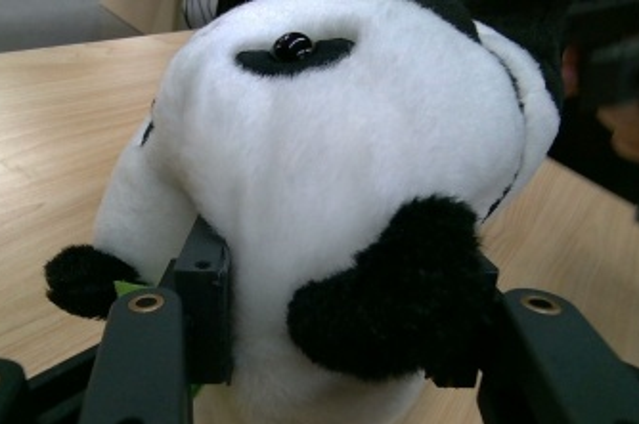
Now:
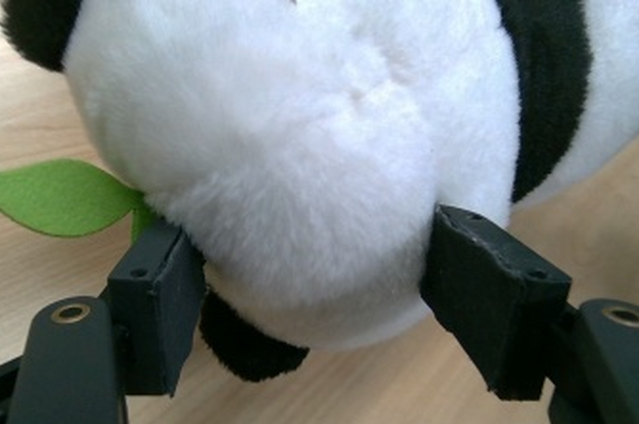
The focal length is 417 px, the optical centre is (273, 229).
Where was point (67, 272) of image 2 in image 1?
hidden
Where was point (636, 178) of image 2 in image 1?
[595, 228]
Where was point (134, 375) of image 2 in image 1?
on the gripper
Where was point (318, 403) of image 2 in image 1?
out of view
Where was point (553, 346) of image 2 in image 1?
on the gripper
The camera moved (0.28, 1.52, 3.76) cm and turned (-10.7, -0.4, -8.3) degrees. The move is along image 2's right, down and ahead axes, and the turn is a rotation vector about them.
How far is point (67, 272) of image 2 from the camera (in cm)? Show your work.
Same point in image 1: hidden, so can't triangulate
Depth: about 15.6 cm
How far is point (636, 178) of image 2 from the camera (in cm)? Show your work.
Same point in image 1: (595, 228)
Lens distortion: small
Without the rotation = (595, 228) rotated by (10.7, 0.4, 8.3) degrees = (605, 197)
Shift in x = 605 - 636 = -31 px
Pixels from centre = 605 - 273 = 332 px
Depth = (focal length * move right - pixels from centre * move ahead) / shift = (417 * 0.28 - 332 * 3.76) / (-31) = (116.76 - 1248.32) / (-31) = -1131.56 / (-31) = 36.5 cm
